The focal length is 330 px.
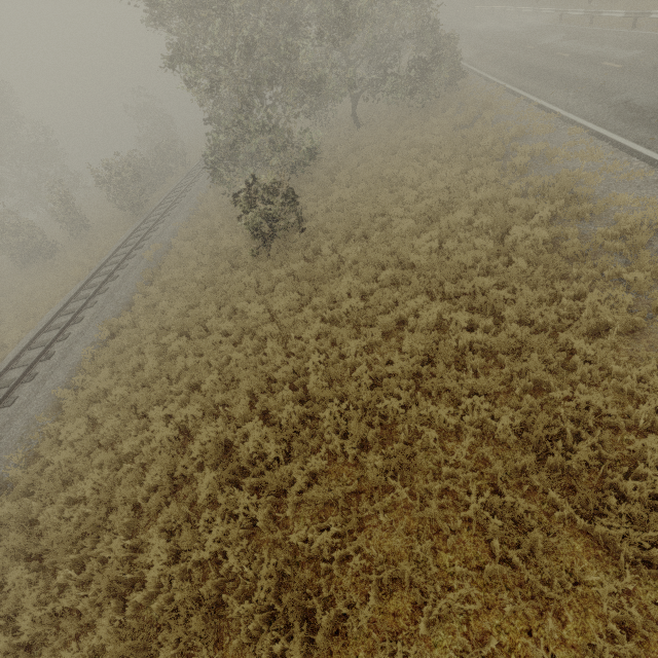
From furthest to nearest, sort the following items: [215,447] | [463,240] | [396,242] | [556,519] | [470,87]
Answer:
[470,87]
[396,242]
[463,240]
[215,447]
[556,519]

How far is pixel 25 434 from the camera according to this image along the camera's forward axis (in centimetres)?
997

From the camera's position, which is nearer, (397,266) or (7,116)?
(397,266)

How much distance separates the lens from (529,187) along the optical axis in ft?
35.7

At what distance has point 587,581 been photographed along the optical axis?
14.5 feet

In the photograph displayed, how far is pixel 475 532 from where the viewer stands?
5176 millimetres

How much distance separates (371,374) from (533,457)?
3507mm

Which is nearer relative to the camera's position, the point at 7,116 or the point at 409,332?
the point at 409,332

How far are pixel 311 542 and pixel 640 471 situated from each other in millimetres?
5185

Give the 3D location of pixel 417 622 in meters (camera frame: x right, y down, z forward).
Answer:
(1.26, 4.16, 4.66)

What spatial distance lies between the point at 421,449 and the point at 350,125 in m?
24.4

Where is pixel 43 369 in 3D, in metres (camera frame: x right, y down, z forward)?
(-10.47, 1.49, 12.08)

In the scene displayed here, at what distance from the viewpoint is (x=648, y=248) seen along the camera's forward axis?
7.77 m

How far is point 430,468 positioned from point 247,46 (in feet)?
53.7

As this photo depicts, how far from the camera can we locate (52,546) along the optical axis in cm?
722

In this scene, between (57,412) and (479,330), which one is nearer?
(479,330)

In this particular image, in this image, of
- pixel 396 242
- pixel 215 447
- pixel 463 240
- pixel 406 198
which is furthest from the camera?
pixel 406 198

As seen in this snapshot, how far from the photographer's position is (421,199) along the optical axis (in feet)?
43.1

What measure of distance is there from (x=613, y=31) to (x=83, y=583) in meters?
34.7

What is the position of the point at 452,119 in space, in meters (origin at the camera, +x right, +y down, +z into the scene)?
(6.80, -11.48, 18.05)

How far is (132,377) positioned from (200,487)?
6039 mm

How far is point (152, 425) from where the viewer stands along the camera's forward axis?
877 cm

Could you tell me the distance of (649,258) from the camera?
7.05m
